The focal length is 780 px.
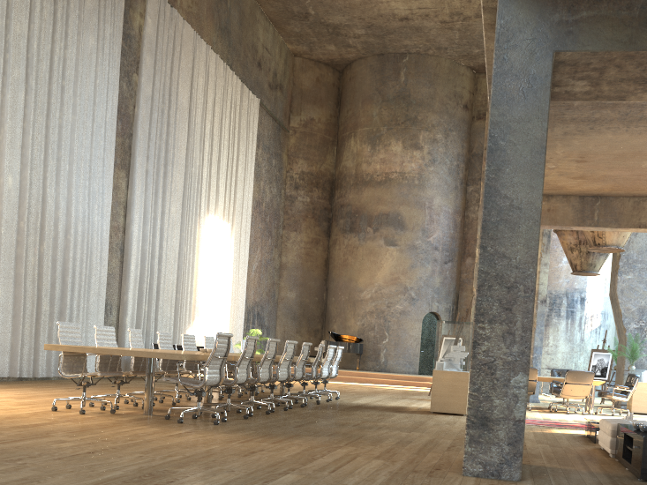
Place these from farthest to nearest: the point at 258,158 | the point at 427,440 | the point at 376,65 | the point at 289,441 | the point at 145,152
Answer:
the point at 376,65, the point at 258,158, the point at 145,152, the point at 427,440, the point at 289,441

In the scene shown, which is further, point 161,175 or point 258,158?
point 258,158

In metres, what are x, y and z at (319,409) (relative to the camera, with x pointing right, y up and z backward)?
(-0.07, -2.55, -11.68)

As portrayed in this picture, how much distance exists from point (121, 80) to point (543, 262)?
1061cm

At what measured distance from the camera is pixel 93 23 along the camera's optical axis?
1598cm

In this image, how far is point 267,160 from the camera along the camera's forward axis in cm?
2710

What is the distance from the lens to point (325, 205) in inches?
1181

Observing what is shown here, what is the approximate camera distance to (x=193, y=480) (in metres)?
4.83

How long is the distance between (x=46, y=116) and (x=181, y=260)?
6.15 meters

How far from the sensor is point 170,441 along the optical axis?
6.71m

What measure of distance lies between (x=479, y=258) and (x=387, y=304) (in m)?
21.5

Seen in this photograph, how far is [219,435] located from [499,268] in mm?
3247

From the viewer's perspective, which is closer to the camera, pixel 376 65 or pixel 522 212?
pixel 522 212

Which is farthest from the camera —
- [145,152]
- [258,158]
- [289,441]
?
[258,158]

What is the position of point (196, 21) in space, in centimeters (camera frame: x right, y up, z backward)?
(-323, 553, -2119)

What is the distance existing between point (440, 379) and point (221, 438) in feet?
20.1

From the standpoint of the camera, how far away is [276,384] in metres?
19.5

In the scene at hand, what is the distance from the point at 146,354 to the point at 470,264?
72.2 feet

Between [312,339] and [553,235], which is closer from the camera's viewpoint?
[553,235]

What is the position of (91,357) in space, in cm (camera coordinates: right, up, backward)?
(-472, -233, -1575)

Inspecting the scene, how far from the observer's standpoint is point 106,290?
54.7 ft

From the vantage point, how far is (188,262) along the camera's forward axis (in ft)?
66.9

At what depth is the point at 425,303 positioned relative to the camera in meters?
27.5
